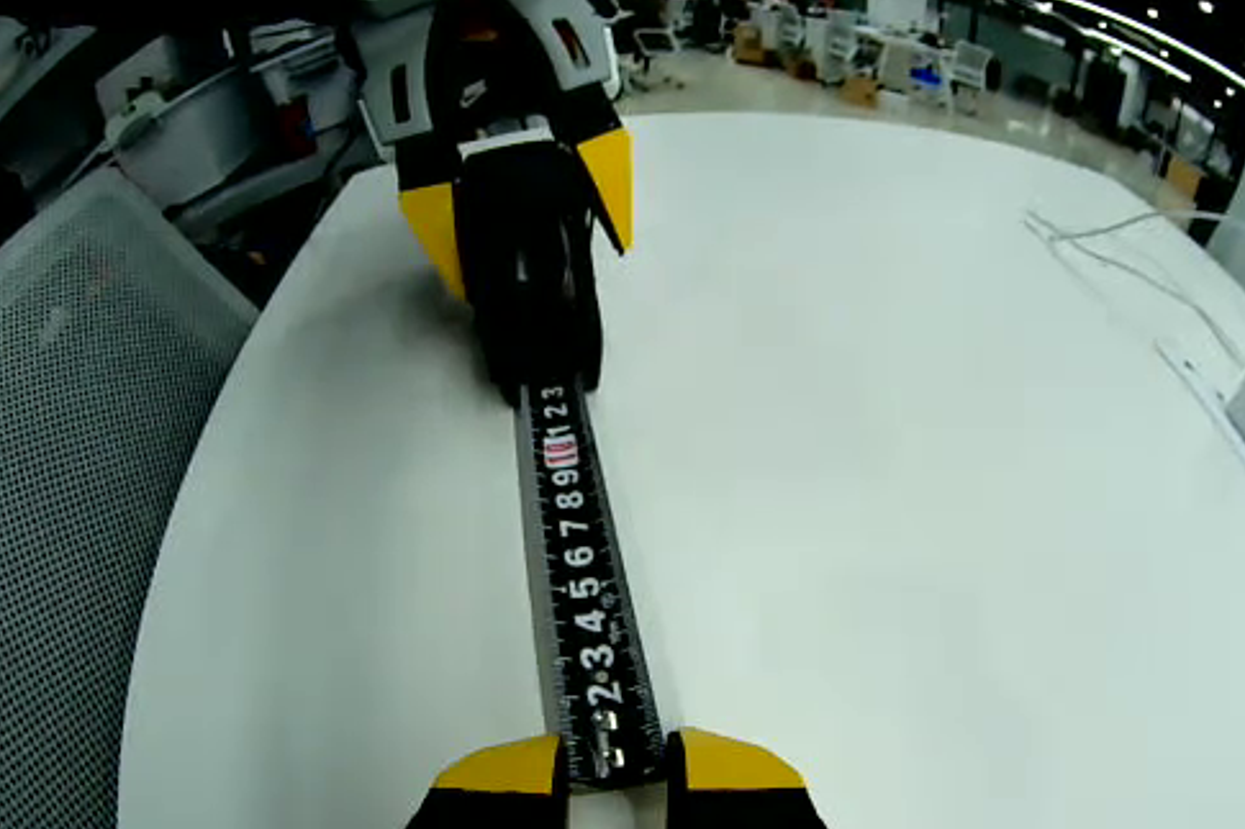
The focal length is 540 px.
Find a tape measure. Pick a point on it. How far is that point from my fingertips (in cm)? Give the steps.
Where the fingertips would meet: pixel (634, 715), depth ≈ 12.5 cm
Tape measure: pixel (609, 730), depth ≈ 11.4 cm
Forward = object depth - fingertip depth = 11.4 - 12.5 = -1.1 cm
Right of the fingertips ≈ -0.6 cm
Down from the fingertips ≈ -0.2 cm
Total distance = sqrt(forward^2 + right^2 + down^2) = sqrt((-1.1)^2 + (-0.6)^2 + (-0.2)^2) = 1.3 cm
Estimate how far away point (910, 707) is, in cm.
12.2
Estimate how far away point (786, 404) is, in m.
0.194
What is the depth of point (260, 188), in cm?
81.9
